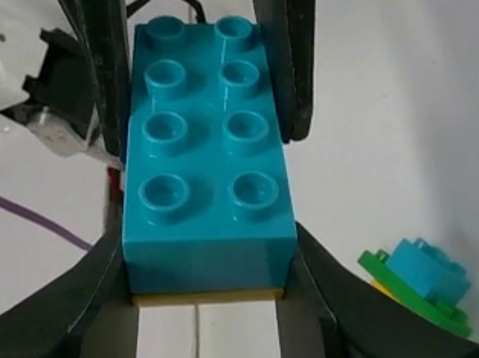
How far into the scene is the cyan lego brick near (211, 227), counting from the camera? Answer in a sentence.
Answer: The camera sees the cyan lego brick near (211, 227) at a depth of 113 mm.
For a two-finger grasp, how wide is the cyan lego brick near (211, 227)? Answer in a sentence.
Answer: The real-world width of the cyan lego brick near (211, 227) is close to 32 mm.
